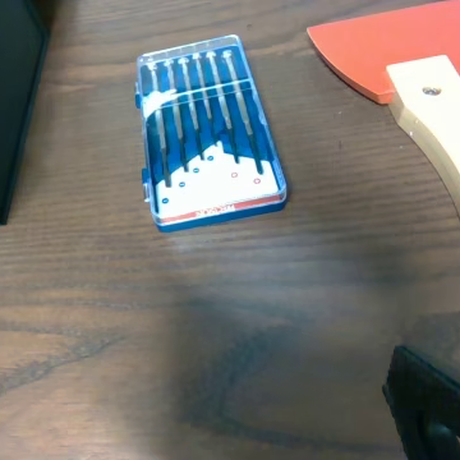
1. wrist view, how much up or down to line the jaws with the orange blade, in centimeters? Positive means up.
7.0
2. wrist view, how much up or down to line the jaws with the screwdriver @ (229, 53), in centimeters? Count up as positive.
6.3
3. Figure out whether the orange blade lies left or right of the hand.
right
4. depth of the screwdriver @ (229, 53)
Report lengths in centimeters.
27.3
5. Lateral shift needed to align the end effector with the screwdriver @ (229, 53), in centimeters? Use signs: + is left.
-2.7
